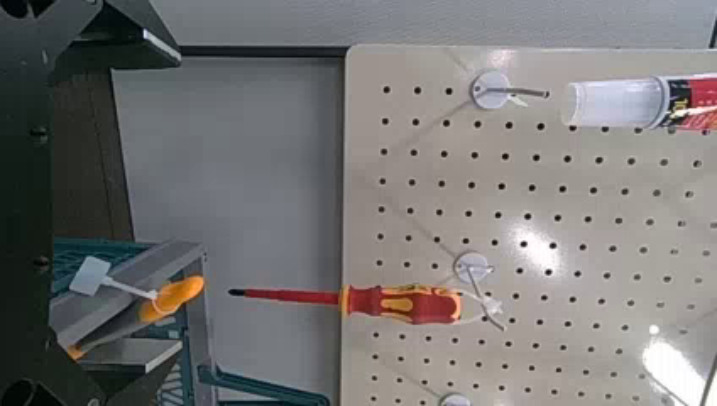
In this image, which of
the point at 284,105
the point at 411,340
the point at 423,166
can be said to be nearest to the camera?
the point at 423,166

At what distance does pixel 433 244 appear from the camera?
1.235 ft

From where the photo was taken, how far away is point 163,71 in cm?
38.4

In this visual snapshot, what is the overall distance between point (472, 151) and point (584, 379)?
0.941 feet

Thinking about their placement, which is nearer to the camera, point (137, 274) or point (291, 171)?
point (137, 274)

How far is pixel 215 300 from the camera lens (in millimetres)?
452

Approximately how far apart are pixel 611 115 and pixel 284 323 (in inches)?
15.41

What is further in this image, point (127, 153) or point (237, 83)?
point (127, 153)

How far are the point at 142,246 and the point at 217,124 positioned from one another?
0.152 metres

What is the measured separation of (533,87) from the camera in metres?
0.329

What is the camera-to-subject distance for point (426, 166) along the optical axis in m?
0.357

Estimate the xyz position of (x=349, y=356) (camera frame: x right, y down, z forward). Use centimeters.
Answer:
(-1.3, 17.1, 42.1)

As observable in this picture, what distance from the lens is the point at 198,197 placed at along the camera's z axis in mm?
418

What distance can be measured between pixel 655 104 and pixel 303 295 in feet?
0.940

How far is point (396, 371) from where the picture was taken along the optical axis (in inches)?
16.54

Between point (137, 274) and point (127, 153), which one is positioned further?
point (127, 153)

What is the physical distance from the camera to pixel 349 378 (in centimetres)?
42.8

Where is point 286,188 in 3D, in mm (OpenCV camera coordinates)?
(-82, -21, 405)

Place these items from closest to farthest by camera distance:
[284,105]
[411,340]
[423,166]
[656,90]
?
[656,90] < [423,166] < [284,105] < [411,340]

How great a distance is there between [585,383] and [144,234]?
0.536 meters

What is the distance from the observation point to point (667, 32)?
33.2 centimetres

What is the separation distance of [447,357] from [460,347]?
20mm

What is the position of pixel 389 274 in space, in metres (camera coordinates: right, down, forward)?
(0.031, 0.072, 0.390)
